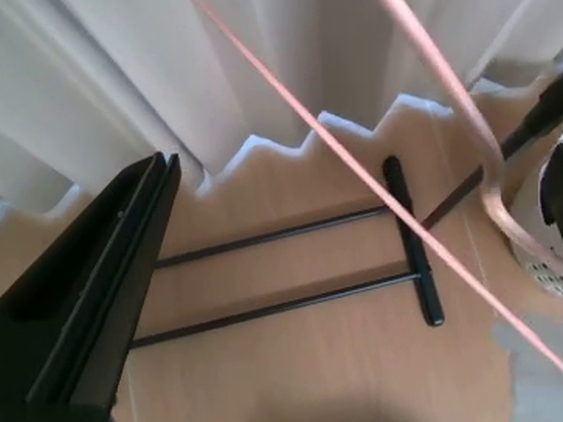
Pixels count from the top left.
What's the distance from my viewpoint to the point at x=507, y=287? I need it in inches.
42.9 in
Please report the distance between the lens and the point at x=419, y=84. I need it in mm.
1114 mm
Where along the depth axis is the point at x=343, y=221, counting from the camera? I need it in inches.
45.4 in
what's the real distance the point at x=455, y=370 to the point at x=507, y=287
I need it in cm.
21.5 cm
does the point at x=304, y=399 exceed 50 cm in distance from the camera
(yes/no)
yes
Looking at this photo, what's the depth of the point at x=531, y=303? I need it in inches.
42.3 in
